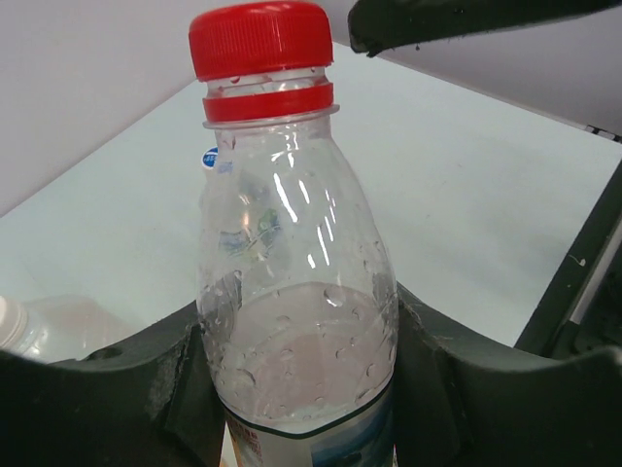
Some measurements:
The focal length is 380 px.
the spot at pixel x=289, y=161 depth value = 3.5 inches
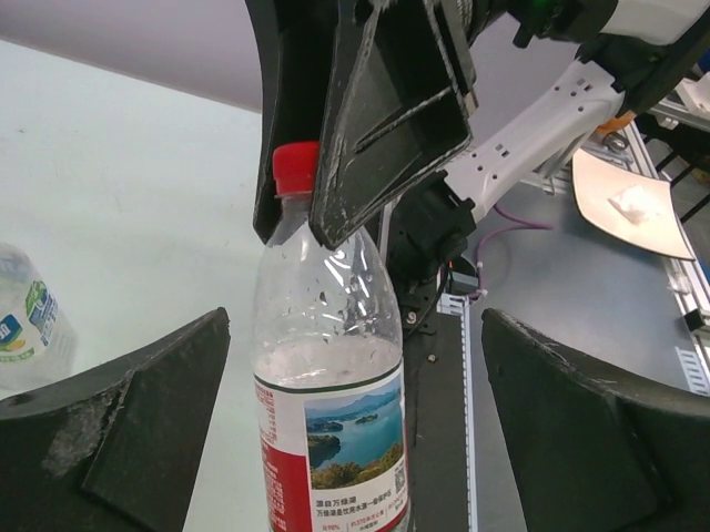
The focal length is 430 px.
the spot at pixel x=321, y=60 depth value = 7.6 inches
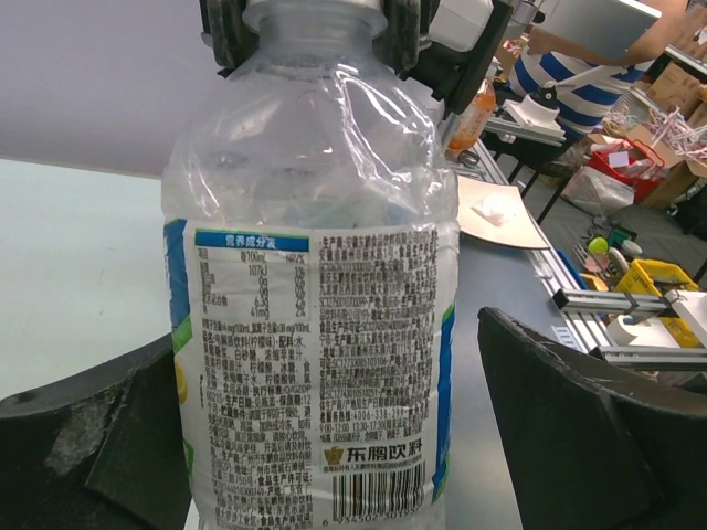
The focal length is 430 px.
the spot at pixel x=616, y=118 depth value = 148.1 inches
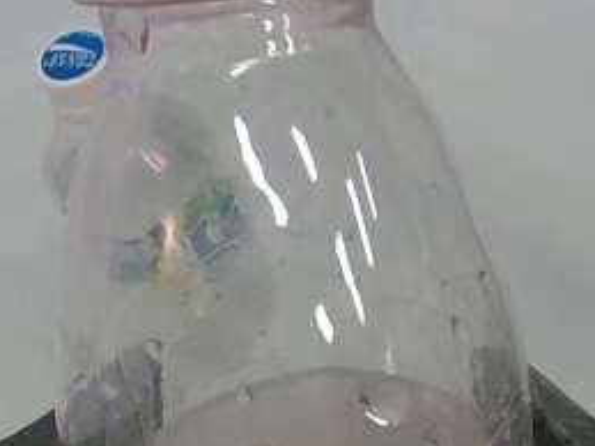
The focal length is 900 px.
the spot at pixel x=389, y=417 depth value = 3.4 inches
